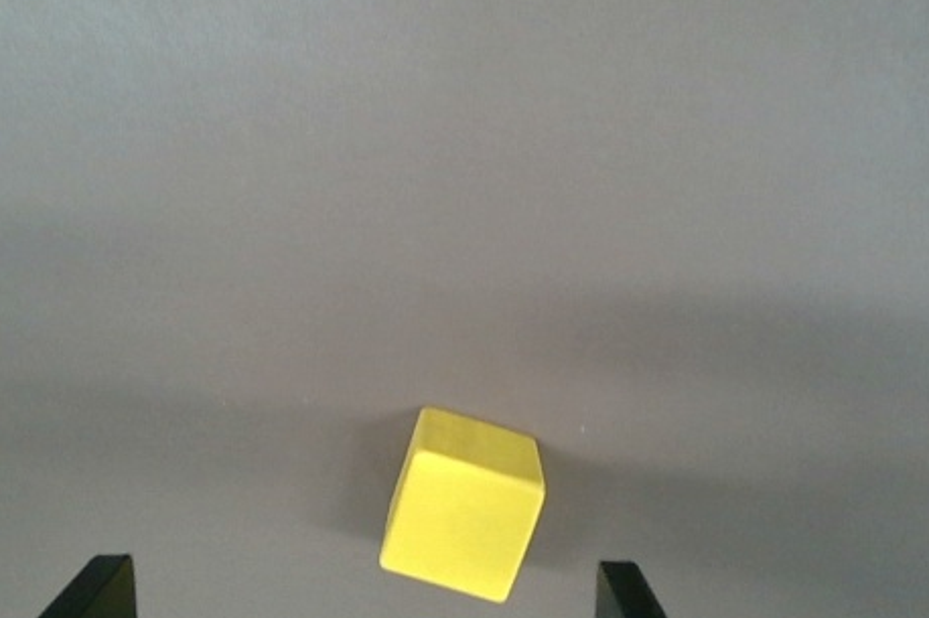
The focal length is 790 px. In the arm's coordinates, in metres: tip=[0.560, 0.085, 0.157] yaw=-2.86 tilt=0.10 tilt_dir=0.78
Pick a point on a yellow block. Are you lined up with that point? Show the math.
Yellow block: pixel (471, 485)
Going straight down, the gripper lands at: (429, 375)
Error right in the picture: about 0.019 m
Error up in the picture: about -0.028 m
Picture right, in the arm's axes = (cos(yaw), sin(yaw)) = (cos(-2.86), sin(-2.86)) = (-0.961, -0.278)
Picture up, in the arm's axes = (-sin(yaw), cos(yaw)) = (0.278, -0.961)
Move = error right * picture right + error up * picture up = 0.019 * (-0.961, -0.278) + (-0.028) * (0.278, -0.961) = (-0.026, 0.022) m
Target = tip + move = (0.560, 0.085) + (-0.026, 0.022) = (0.534, 0.107) m
Distance to move = sqrt((-0.026)^2 + 0.022^2) = 0.034 m
Lined up (within 0.02 m)? 0.034 >= 0.02, so no
